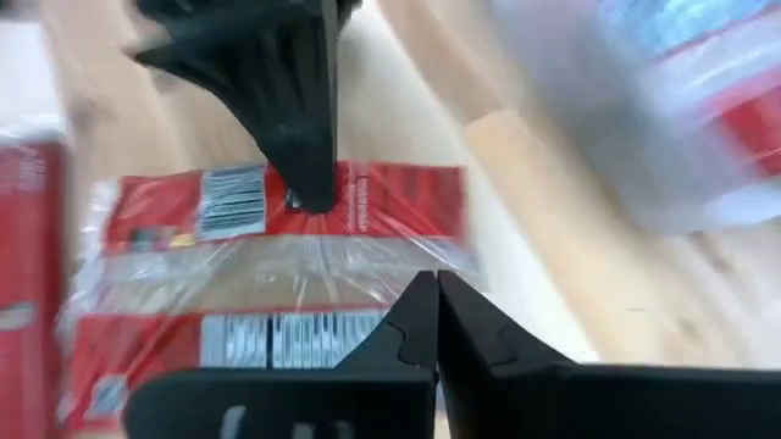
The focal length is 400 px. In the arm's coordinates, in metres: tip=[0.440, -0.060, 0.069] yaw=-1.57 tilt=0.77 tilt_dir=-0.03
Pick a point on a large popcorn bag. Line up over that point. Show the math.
Large popcorn bag: at (228, 281)
Going straight down, the gripper lands at: (411, 326)
Gap right in the picture ≈ -0.077 m
Gap up in the picture ≈ 0.015 m
Picture right, in the arm's axes = (cos(yaw), sin(yaw)) = (cos(-1.57), sin(-1.57)) = (0.001, -1.000)
Picture up, in the arm's axes = (-sin(yaw), cos(yaw)) = (1.000, 0.001)
Move = gap right × picture right + gap up × picture up = -0.077 × (0.001, -1.000) + 0.015 × (1.000, 0.001) = (0.015, 0.077) m
Target = tip + move = (0.440, -0.060) + (0.015, 0.077) = (0.455, 0.017) m
Distance to move = √(0.015² + 0.077²) = 0.078 m
Lined up before moving (within 0.02 m)? 0.078 ≥ 0.02, so no
